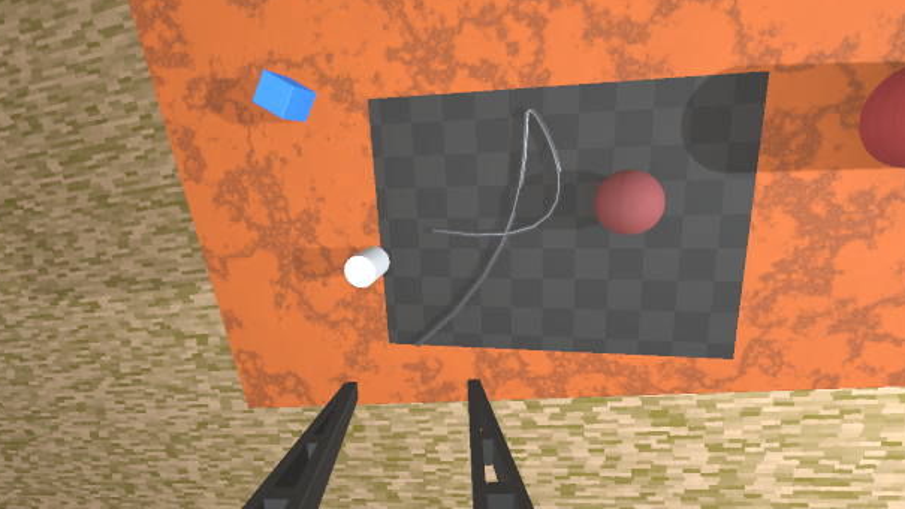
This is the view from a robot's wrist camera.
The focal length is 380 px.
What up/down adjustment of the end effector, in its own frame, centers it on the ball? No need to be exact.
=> In the tool frame, the up-or-down offset from the tool line to the ball is 3 cm up.
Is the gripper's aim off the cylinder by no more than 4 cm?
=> No.
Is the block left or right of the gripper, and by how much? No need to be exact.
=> To be in line with the block, the fingertips should slide 15 cm left.
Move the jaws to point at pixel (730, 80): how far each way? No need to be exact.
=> Depth aside, aligning with pixel (730, 80) needs a move of 25 cm right and 13 cm up.
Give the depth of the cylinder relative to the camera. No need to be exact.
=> The z-distance from the camera to the cylinder is 38 cm.
